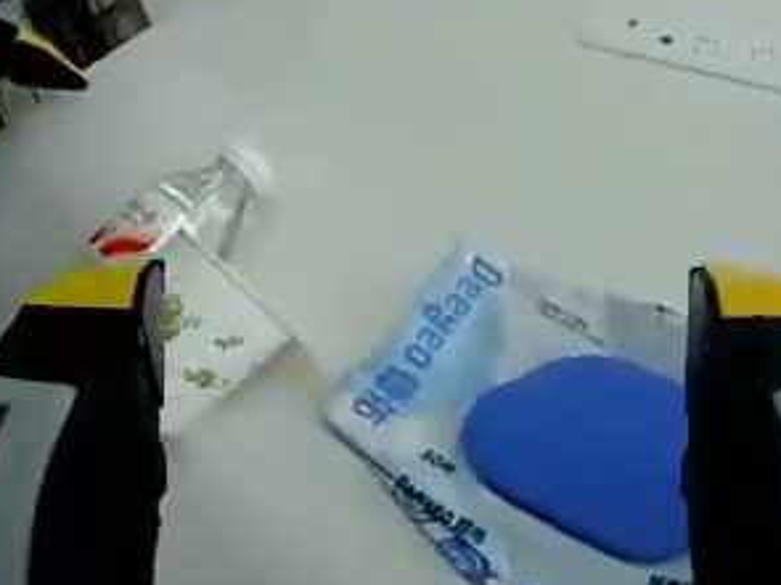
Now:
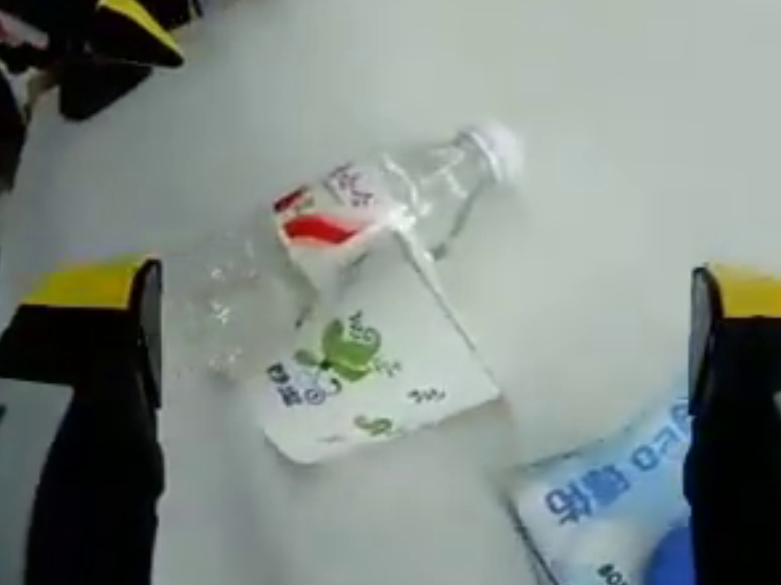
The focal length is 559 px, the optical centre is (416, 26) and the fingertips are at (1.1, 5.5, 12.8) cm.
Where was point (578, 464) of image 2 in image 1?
[367, 373]
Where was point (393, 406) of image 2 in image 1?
[207, 356]
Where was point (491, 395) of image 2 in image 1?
[283, 340]
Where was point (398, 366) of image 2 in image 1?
[200, 320]
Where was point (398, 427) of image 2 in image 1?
[221, 379]
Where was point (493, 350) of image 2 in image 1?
[283, 311]
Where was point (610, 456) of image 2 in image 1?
[388, 359]
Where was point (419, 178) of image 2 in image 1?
[194, 197]
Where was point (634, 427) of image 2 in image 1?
[398, 331]
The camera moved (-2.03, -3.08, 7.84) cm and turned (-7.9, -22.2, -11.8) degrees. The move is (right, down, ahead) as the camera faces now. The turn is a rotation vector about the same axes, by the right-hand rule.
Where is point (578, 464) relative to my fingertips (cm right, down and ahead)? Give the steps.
Match in image 1: (367, 373)
Lens distortion: too large to triangulate
Estimated depth ≈ 14.5 cm
Right of the camera ≈ 5.7 cm
Down from the camera ≈ 15.4 cm
Offset = (right, down, depth) - fingertips = (5.7, 15.4, 14.5) - (1.1, 5.5, 12.8) = (4.6, 9.9, 1.7) cm
If I closed now, would that point be between the fingertips? no
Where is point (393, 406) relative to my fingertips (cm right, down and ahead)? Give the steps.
Match in image 1: (207, 356)
Lens distortion: too large to triangulate
Estimated depth ≈ 15.6 cm
Right of the camera ≈ -0.8 cm
Down from the camera ≈ 12.8 cm
Offset = (right, down, depth) - fingertips = (-0.8, 12.8, 15.6) - (1.1, 5.5, 12.8) = (-1.9, 7.3, 2.8) cm
If I closed now, would that point be between the fingertips? no
